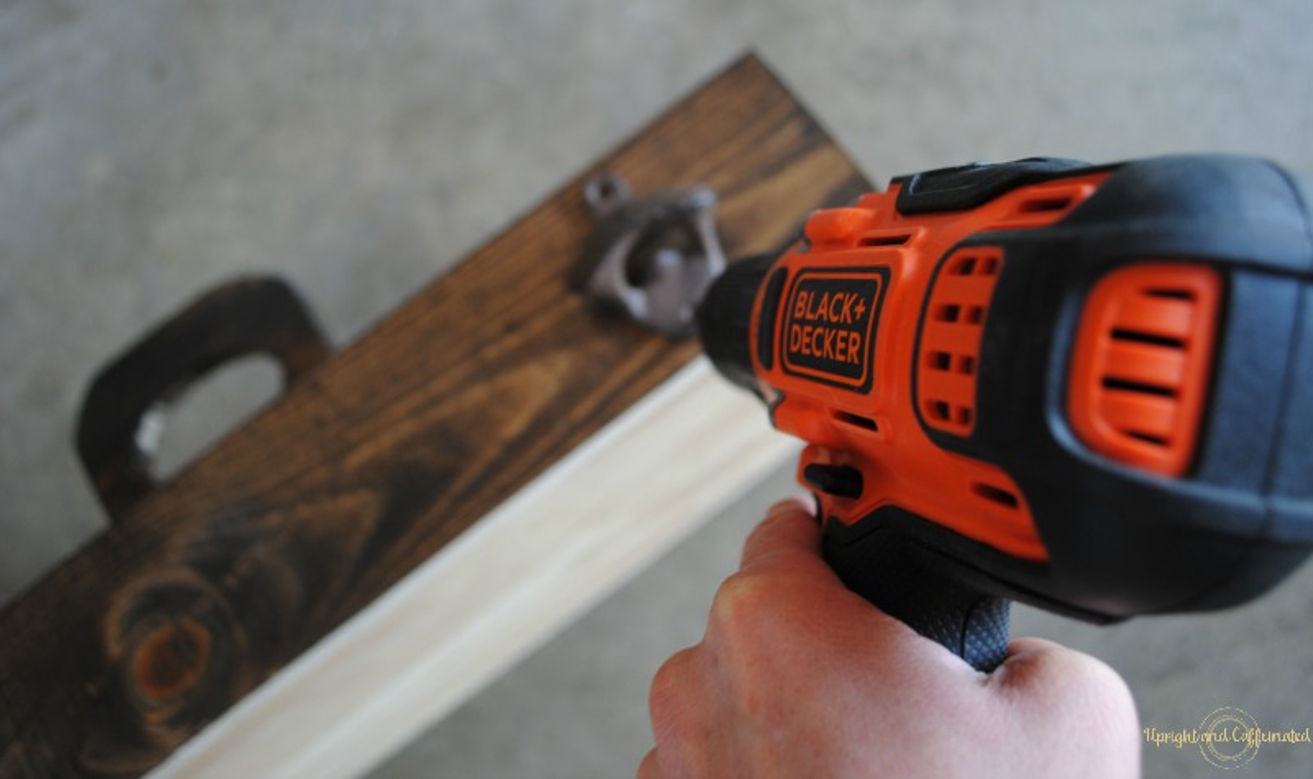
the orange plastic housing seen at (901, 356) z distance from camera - 22.7 centimeters
